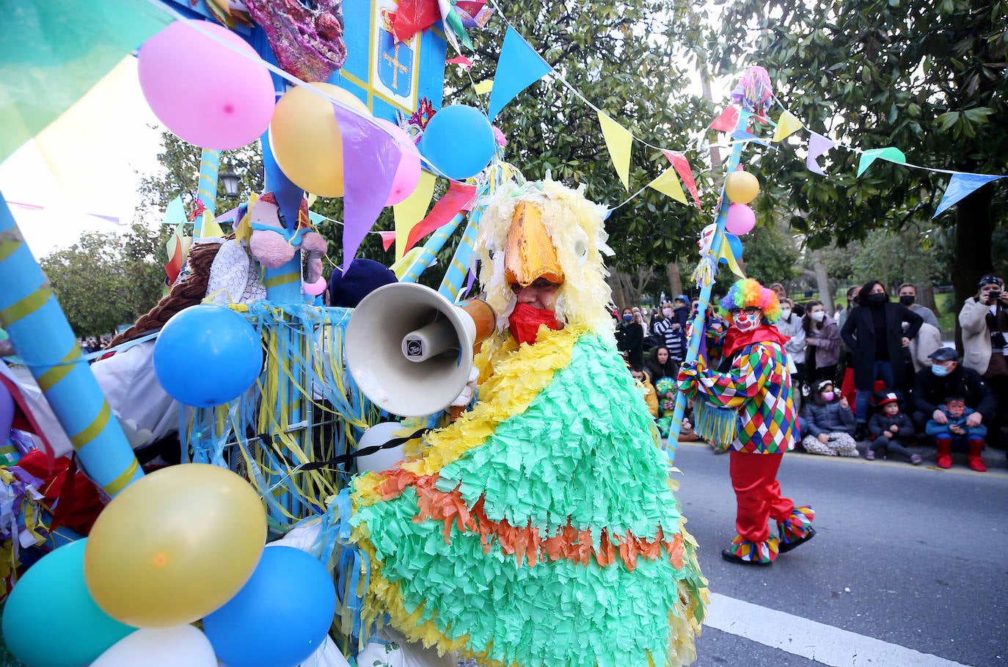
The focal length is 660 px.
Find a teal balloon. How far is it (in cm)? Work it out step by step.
Location: (207, 356)
Edge pixels: (154, 369), (260, 343)
Apparent span = sqrt((260 - 154)**2 + (369 - 343)**2) = 109 px
Real span ~ 23.0 cm
Distance from the camera = focal length * real span / apparent span = 660 * 23.0 / 109 = 139.3 cm
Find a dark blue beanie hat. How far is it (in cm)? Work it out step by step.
Location: (358, 282)
Edge pixels: (329, 296), (387, 267)
Apparent span = sqrt((387 - 329)**2 + (296 - 267)**2) = 65 px
Real span ~ 21.7 cm
Distance from the camera = focal length * real span / apparent span = 660 * 21.7 / 65 = 220.3 cm
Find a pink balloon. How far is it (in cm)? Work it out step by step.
Location: (205, 86)
Edge pixels: (147, 40), (264, 131)
Apparent span = sqrt((264 - 147)**2 + (131 - 40)**2) = 148 px
Real span ~ 27.7 cm
Distance from the camera = focal length * real span / apparent span = 660 * 27.7 / 148 = 123.5 cm
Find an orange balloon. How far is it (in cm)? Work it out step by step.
Location: (174, 546)
Edge pixels: (94, 599), (257, 494)
Apparent span = sqrt((257 - 94)**2 + (599 - 494)**2) = 194 px
Real span ~ 33.3 cm
Distance from the camera = focal length * real span / apparent span = 660 * 33.3 / 194 = 113.3 cm
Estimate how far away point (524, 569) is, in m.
1.467
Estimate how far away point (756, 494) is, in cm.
319.1
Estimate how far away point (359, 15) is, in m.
1.907
